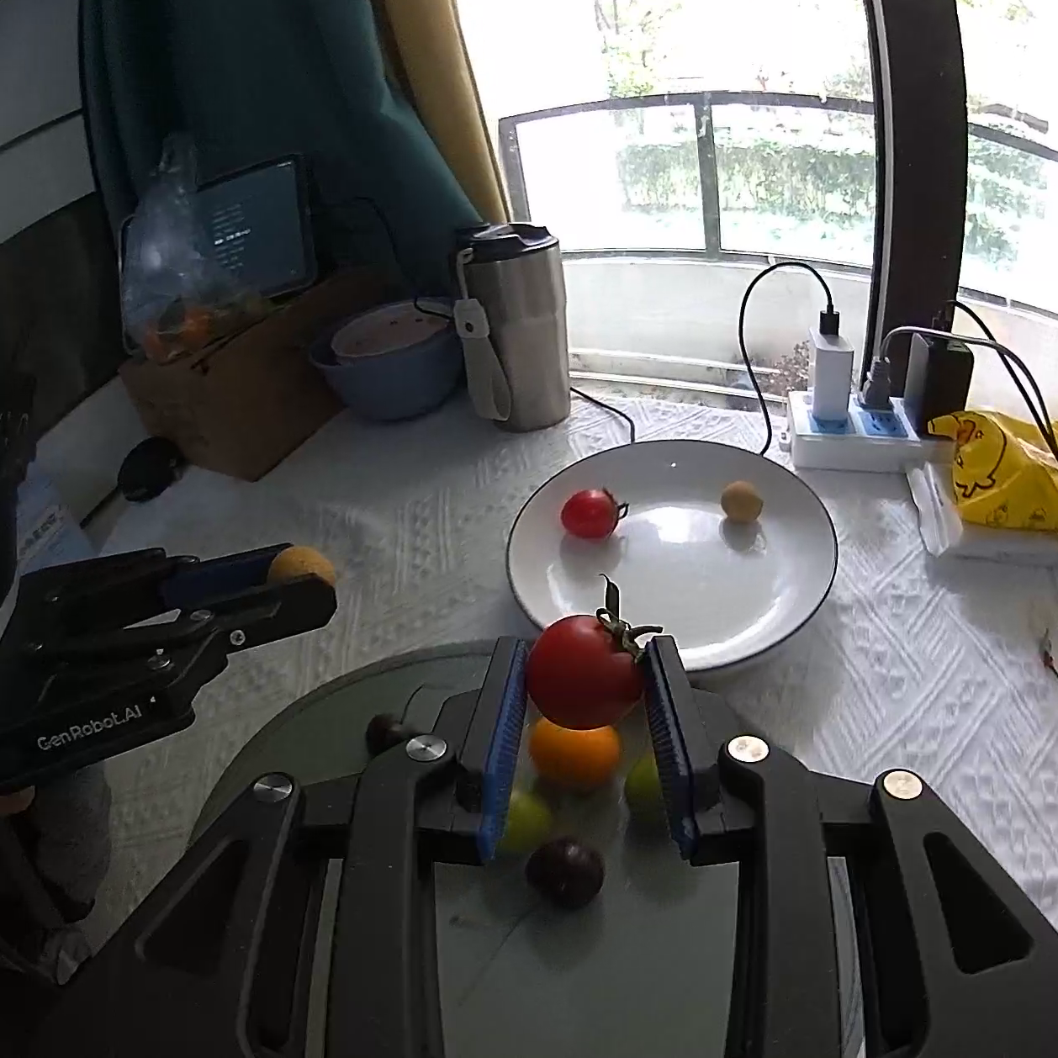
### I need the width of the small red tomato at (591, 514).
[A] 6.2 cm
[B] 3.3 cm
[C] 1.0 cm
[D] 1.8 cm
[B]

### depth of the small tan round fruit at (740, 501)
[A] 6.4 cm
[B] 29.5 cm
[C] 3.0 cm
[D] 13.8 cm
[B]

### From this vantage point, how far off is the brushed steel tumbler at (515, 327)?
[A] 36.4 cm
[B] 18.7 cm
[A]

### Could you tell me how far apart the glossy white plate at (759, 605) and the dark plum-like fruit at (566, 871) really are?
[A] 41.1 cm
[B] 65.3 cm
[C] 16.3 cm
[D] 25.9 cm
[C]

